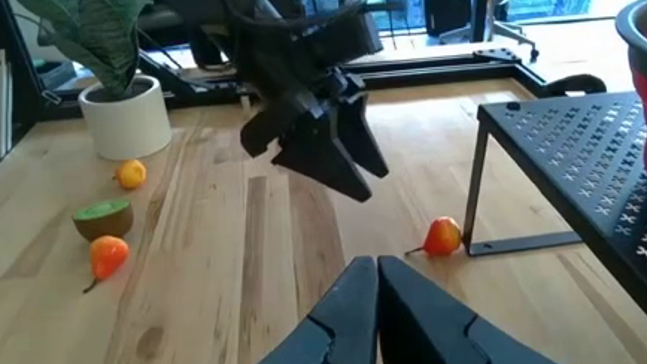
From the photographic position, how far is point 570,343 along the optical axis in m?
0.327

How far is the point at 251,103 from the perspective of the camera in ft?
2.385

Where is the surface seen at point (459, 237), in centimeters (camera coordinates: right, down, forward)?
(11.7, 4.8, 41.0)

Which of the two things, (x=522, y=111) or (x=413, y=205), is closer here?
(x=522, y=111)

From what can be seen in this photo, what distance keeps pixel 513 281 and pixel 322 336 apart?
35.5 centimetres

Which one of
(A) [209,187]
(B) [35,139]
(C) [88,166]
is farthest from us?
(B) [35,139]

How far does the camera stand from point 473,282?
38.4cm

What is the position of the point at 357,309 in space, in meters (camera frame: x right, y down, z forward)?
(0.005, 0.020, 0.077)

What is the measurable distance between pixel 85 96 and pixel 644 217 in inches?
23.09

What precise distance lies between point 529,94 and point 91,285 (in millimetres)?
611

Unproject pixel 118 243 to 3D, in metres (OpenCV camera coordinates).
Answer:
(-0.177, 0.054, 0.422)

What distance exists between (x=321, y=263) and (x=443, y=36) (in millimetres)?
3256

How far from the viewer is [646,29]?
23.3 centimetres

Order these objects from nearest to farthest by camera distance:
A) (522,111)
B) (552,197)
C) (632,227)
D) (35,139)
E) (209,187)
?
(632,227)
(552,197)
(522,111)
(209,187)
(35,139)

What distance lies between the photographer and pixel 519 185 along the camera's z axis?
1.633 feet

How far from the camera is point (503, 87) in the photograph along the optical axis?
2.377ft

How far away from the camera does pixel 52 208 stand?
52.0cm

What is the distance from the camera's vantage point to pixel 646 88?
201 millimetres

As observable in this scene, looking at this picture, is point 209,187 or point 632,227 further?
point 209,187

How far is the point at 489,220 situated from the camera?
1.484 feet

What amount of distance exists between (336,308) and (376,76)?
70.2 cm

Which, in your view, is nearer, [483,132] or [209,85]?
[483,132]
